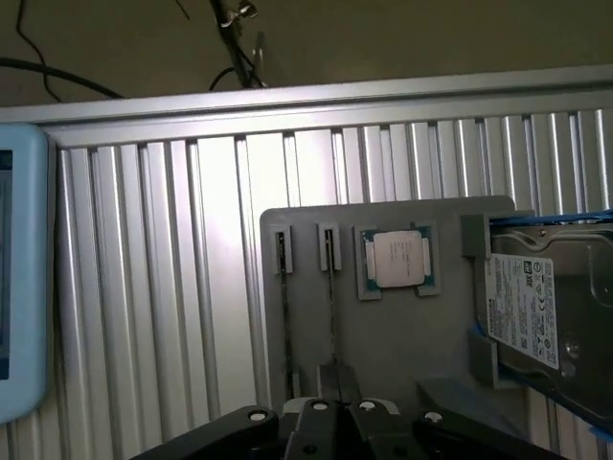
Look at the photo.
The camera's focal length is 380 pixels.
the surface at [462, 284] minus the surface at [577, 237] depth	11.6 cm
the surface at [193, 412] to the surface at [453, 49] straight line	129.3 cm
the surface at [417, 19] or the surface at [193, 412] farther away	The surface at [417, 19]
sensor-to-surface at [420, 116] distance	31.2 cm
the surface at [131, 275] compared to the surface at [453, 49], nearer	The surface at [131, 275]
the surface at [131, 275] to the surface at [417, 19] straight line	126.4 cm
